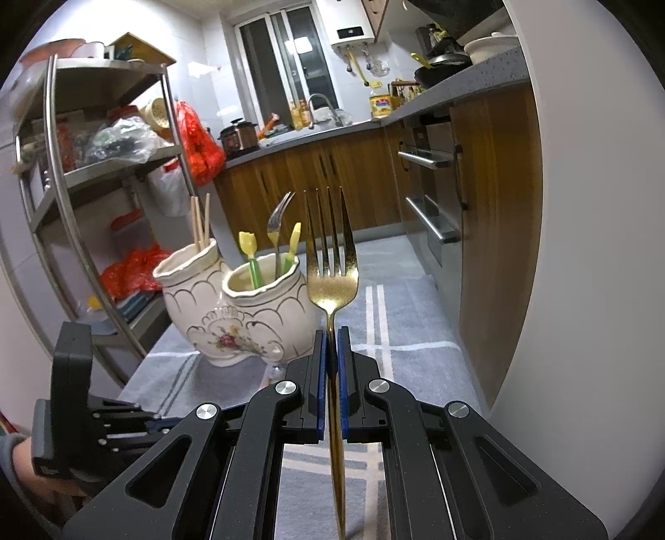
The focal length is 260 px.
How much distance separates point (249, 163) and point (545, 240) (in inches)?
66.79

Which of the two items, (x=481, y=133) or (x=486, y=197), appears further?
(x=486, y=197)

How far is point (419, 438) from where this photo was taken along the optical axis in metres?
0.054

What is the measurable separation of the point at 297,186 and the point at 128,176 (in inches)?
41.19

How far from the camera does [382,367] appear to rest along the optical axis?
22.5cm

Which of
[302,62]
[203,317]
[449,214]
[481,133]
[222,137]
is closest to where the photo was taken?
[203,317]

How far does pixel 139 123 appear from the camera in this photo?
0.502m

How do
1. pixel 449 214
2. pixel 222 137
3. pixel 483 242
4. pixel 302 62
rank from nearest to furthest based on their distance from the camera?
1. pixel 483 242
2. pixel 449 214
3. pixel 222 137
4. pixel 302 62

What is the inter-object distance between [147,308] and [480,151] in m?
0.880

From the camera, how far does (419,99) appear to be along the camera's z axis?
52.6cm

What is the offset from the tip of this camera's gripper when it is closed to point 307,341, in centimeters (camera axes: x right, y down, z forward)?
(-2.7, 3.0, 11.8)

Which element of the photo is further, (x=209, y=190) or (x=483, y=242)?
(x=209, y=190)

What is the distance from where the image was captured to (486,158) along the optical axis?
35.8 centimetres

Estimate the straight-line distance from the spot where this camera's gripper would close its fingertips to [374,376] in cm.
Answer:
4.6

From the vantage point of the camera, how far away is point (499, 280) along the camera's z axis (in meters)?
0.413

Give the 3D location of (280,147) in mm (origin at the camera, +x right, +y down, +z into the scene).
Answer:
(-333, -801, 1451)

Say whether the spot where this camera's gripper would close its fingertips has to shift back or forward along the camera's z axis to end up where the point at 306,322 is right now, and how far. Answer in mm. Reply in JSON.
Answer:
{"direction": "forward", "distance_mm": 110}

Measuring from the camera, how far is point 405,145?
0.989 m

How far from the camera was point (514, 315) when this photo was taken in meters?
0.359

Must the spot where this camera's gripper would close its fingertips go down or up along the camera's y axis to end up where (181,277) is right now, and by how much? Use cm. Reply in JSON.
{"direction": "up", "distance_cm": 3.4}

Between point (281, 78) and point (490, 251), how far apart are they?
2257 millimetres

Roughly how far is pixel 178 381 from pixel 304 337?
18.5cm

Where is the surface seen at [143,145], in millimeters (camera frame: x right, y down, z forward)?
(-573, -390, 539)

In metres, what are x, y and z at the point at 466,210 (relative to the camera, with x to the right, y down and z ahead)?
(0.305, -0.148, 0.518)

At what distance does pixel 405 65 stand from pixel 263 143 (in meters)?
1.278

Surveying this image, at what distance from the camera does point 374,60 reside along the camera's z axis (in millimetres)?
1492

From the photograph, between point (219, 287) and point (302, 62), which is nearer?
point (219, 287)
